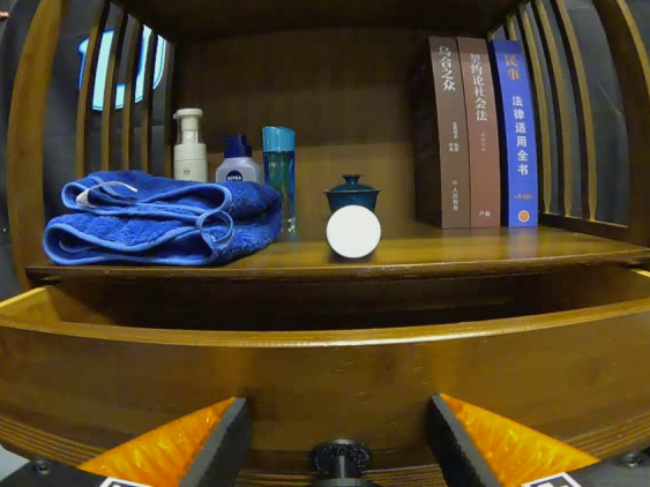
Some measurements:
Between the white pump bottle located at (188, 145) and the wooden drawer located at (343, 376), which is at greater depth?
white pump bottle
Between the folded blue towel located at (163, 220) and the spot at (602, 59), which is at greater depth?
spot at (602, 59)
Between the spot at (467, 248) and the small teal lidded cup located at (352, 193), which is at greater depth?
small teal lidded cup located at (352, 193)
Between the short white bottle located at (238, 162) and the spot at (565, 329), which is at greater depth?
short white bottle located at (238, 162)
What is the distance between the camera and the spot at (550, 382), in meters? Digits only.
0.139
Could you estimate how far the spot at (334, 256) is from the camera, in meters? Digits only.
0.275
